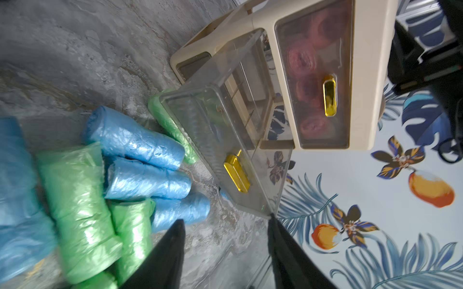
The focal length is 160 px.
If this photo were printed on thin paper and viewed from the front, which side would the blue roll near 126,140 be on, left or right?
Left.

If an object sitting exactly at the photo's centre swapped places with the blue roll near 126,140, which way would that object move, left or right?
Left.

If this photo were cropped to just its right half, would most of the green roll near 70,169 survive the crop?
No.

